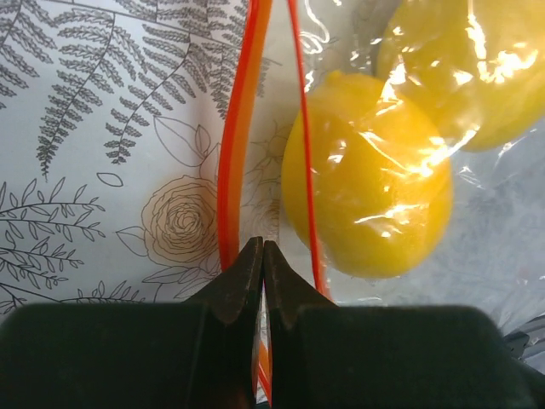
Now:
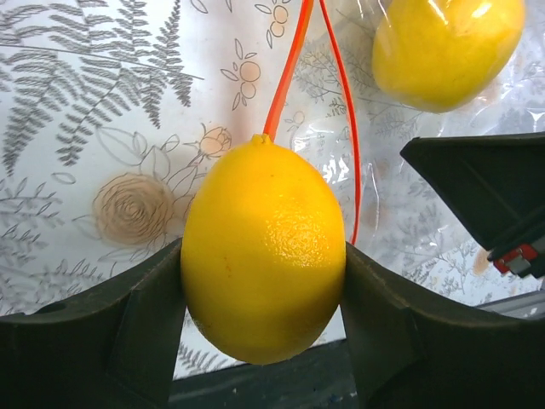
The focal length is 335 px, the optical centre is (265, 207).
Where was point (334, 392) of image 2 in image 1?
out of view
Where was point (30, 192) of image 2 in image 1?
[67, 196]
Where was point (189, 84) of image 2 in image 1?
[265, 70]
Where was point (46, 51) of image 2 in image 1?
[102, 13]
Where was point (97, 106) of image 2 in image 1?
[157, 90]
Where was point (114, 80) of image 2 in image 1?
[181, 58]
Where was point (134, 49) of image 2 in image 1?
[207, 20]
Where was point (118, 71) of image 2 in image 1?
[187, 46]
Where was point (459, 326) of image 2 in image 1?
on the gripper
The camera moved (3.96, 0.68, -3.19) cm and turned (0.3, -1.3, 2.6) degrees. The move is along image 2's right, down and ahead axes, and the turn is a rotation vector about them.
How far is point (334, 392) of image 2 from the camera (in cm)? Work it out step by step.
In image 1: out of view, so can't triangulate
Depth by eye ~ 31.5 cm
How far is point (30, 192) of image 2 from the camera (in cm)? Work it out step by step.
In image 1: (67, 196)
Lens distortion: small
Without the rotation = (67, 196) rotated by (-0.3, 1.3, -2.6) degrees = (77, 207)
Parallax in x = 77 - 30 = 47 px
Pixels from centre = 77 - 265 = -188 px
Depth = (focal length * move right - pixels from centre * move ahead) / parallax = (335 * 3.96 - (-188) * (-3.19)) / 47 = (1326.6 - 599.72) / 47 = 726.88 / 47 = 15.5 cm
